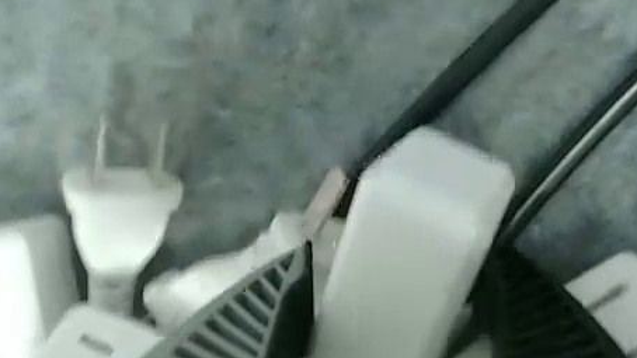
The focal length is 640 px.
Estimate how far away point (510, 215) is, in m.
0.128
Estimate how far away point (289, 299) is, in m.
0.107
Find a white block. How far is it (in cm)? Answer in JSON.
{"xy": [416, 207], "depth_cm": 10.4}
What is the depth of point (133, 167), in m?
0.141
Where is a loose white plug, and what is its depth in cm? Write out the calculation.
Pixel: (121, 215)
Endpoints: (61, 185), (165, 231)
Apparent span = sqrt((165 - 61)^2 + (231 - 185)^2) = 114 px
Actual span ≈ 2.5 cm
Distance = focal length * actual span / apparent span = 640 * 2.5 / 114 = 14.0 cm
